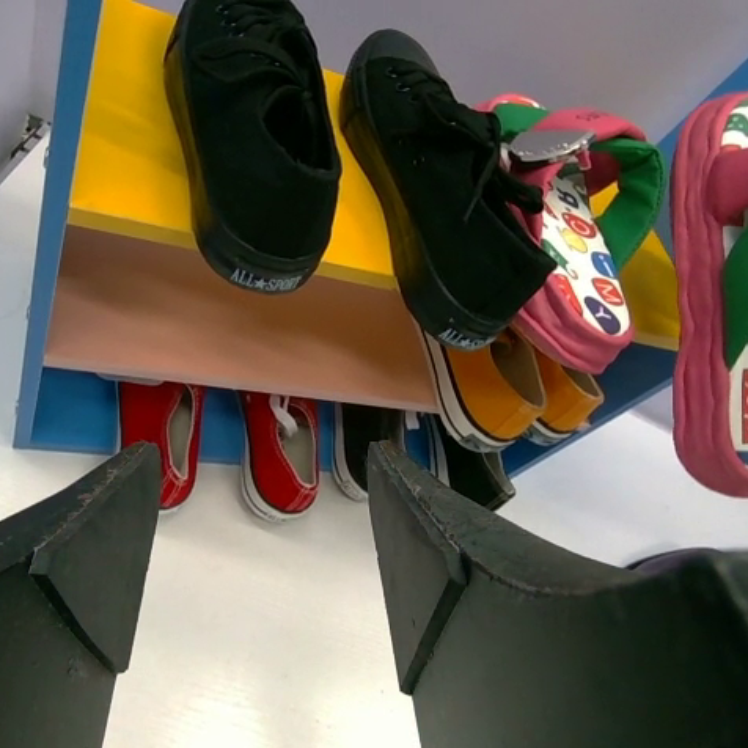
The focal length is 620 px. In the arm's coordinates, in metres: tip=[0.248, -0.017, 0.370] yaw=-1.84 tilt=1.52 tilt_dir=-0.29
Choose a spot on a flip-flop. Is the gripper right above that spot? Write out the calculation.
Flip-flop: at (728, 192)
Where the gripper would land: (74, 692)
Offset right in the image ≈ 0.286 m
Offset up in the image ≈ 0.229 m
Image right, in the arm's axes = (cos(yaw), sin(yaw)) = (cos(-1.84), sin(-1.84)) = (-0.266, -0.964)
Image up, in the arm's axes = (-sin(yaw), cos(yaw)) = (0.964, -0.266)
Move = offset right × image right + offset up × image up = 0.286 × (-0.266, -0.964) + 0.229 × (0.964, -0.266) = (0.145, -0.337) m
Target = tip + move = (0.248, -0.017) + (0.145, -0.337) = (0.393, -0.354) m
Length of the move = √(0.145² + (-0.337)²) = 0.367 m
Lined up (within 0.02 m)? 0.367 ≥ 0.02, so no
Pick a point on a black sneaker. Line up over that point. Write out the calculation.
Black sneaker: at (469, 266)
Where the gripper would land: (74, 692)
Offset right in the image ≈ 0.125 m
Offset up in the image ≈ 0.156 m
Image right, in the arm's axes = (cos(yaw), sin(yaw)) = (cos(-1.84), sin(-1.84)) = (-0.266, -0.964)
Image up, in the arm's axes = (-sin(yaw), cos(yaw)) = (0.964, -0.266)
Move = offset right × image right + offset up × image up = 0.125 × (-0.266, -0.964) + 0.156 × (0.964, -0.266) = (0.117, -0.162) m
Target = tip + move = (0.248, -0.017) + (0.117, -0.162) = (0.365, -0.179) m
Length of the move = √(0.117² + (-0.162)²) = 0.200 m
Lined up already (within 0.02 m)? 0.200 ≥ 0.02, so no
